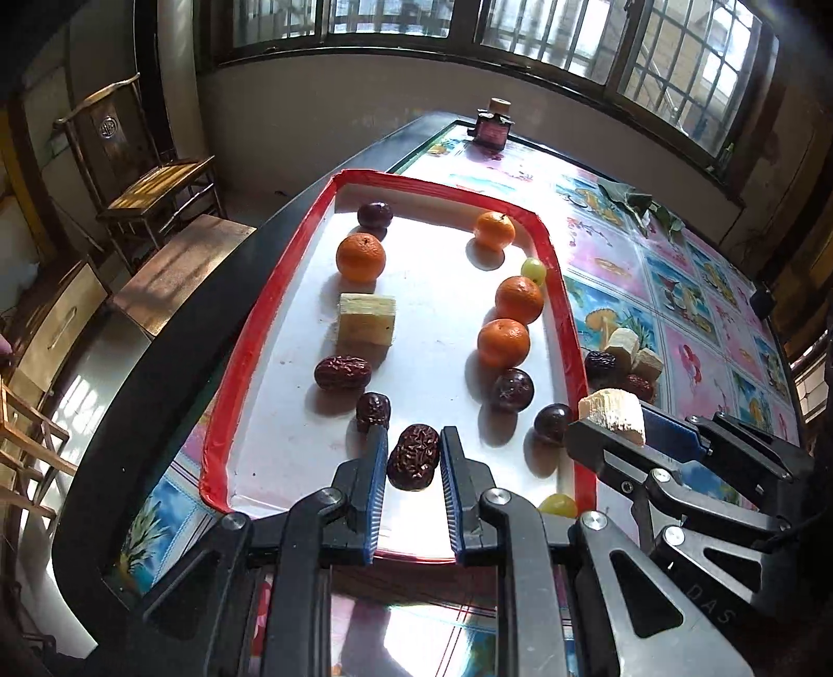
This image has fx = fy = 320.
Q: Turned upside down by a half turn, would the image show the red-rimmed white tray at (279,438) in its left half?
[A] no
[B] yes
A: [A]
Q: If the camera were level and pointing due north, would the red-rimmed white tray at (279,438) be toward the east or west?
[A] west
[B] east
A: [A]
